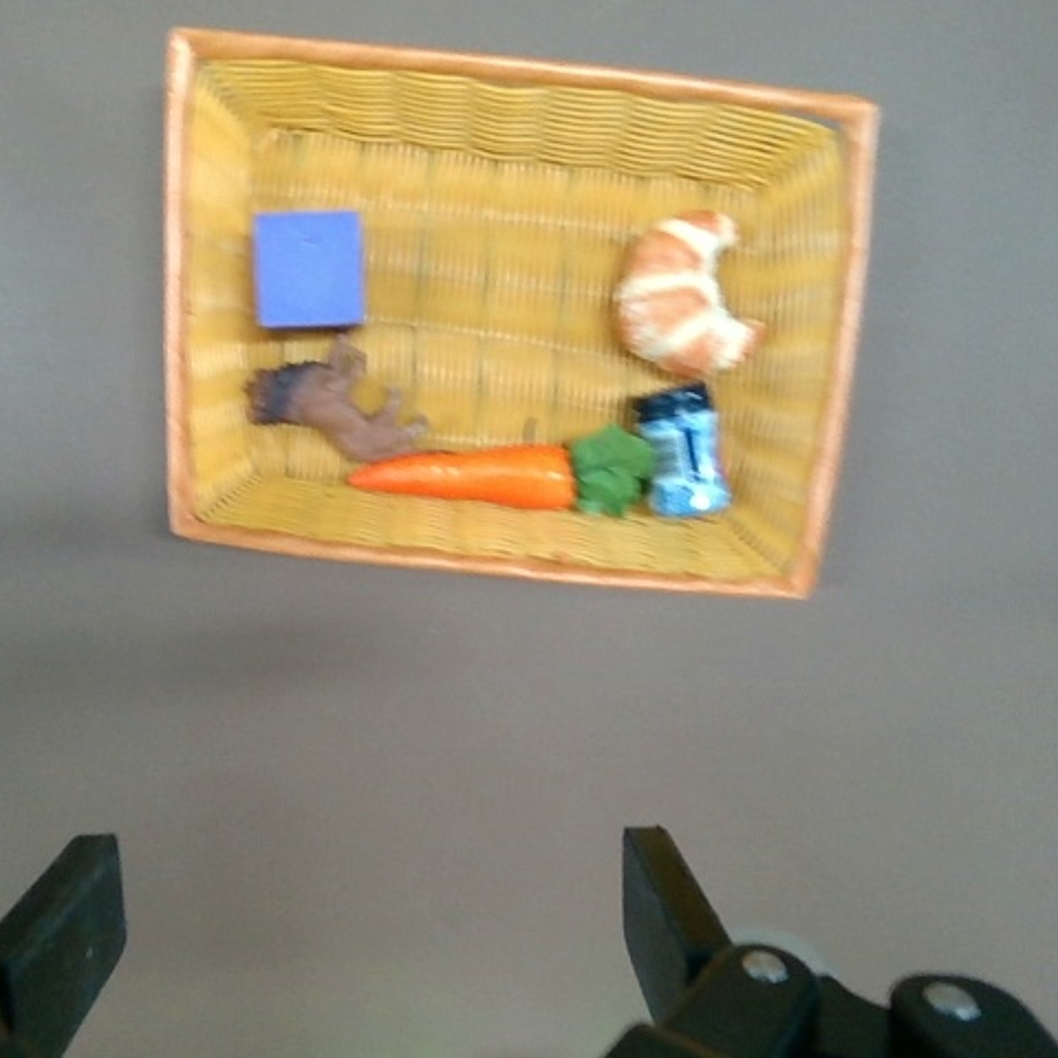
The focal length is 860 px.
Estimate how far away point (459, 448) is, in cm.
56.4
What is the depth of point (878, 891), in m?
0.622
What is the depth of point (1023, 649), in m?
0.591
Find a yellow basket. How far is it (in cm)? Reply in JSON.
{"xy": [503, 181], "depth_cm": 53.4}
